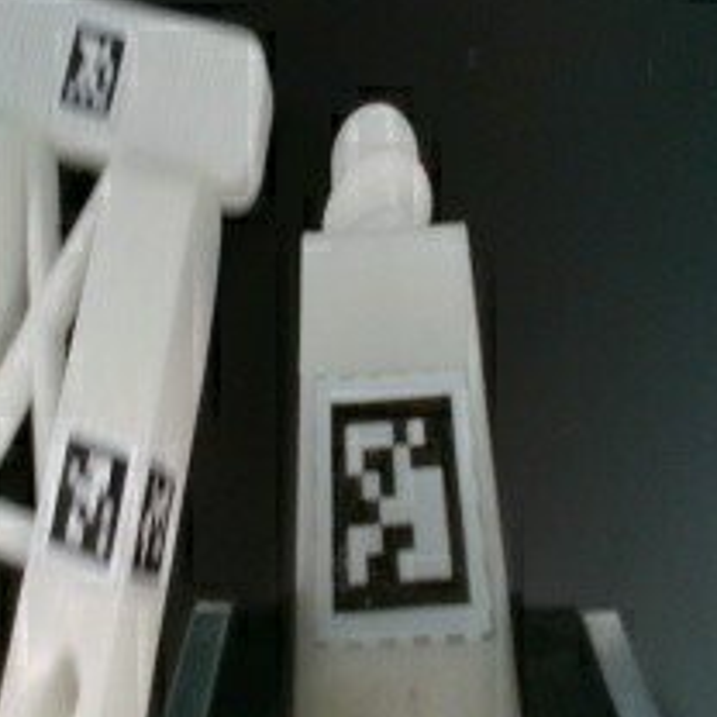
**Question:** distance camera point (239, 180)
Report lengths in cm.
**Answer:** 18.9

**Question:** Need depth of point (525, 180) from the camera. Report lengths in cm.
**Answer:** 20.2

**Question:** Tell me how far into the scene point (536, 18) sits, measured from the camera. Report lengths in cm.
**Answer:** 21.3

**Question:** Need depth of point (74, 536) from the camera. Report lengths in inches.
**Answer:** 6.4

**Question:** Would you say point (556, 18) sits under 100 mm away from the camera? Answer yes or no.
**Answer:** no

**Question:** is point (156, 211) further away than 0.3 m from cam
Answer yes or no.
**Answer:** no

